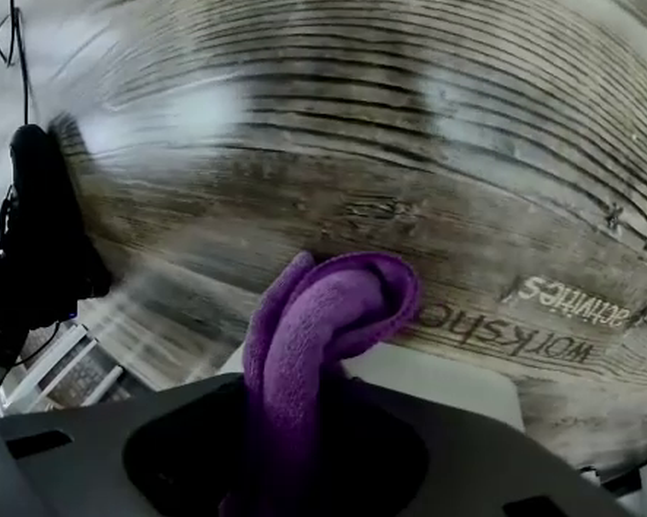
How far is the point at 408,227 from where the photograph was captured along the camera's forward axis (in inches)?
3.94

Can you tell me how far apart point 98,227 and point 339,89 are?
29.9cm

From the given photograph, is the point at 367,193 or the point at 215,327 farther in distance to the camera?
the point at 215,327

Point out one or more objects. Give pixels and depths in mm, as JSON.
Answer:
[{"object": "purple cloth", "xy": [317, 358], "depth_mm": 81}]

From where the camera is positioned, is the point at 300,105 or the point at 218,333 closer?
the point at 300,105

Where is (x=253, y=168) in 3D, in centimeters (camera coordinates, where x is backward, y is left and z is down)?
(-10.3, 3.4, -4.6)

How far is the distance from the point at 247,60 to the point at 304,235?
0.289 feet

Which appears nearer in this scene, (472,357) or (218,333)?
(472,357)

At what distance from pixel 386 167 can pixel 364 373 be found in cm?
11.2

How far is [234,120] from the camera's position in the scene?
0.090 meters

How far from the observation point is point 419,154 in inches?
3.25

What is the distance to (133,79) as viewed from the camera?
0.083 metres

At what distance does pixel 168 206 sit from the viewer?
132 millimetres

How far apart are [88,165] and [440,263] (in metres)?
0.297

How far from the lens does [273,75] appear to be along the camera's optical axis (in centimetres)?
7.6

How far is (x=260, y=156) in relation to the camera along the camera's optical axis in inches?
3.88

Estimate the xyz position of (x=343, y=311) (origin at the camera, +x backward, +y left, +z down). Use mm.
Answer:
(-97, -9, 23)

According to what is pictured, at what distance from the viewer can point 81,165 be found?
0.135m
